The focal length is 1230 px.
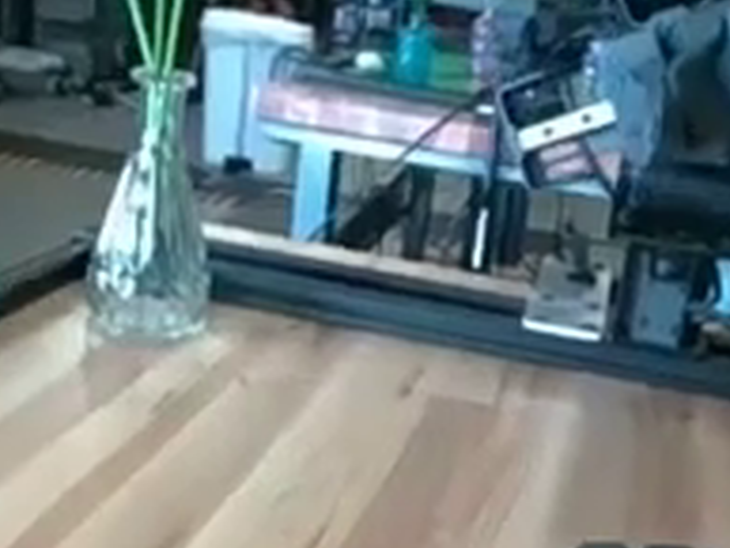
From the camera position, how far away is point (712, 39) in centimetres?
54.6

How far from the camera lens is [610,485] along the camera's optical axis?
58.8cm

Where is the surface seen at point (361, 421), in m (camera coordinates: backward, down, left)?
(-0.635, 0.077, 0.000)

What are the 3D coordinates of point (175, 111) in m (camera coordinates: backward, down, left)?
(-0.705, -0.087, 0.100)

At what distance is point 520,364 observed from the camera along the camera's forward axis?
0.752m

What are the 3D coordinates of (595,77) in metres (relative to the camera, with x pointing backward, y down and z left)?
(-0.588, -0.093, -0.112)

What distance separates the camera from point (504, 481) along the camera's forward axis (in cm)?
58.0

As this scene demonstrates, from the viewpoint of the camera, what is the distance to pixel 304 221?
1.921 metres

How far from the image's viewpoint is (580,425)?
2.178 feet

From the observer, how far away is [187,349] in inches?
27.78

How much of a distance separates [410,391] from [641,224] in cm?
17.8

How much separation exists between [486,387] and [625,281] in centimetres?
12.0

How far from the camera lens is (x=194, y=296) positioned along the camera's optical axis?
0.726 metres

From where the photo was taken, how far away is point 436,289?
831 mm
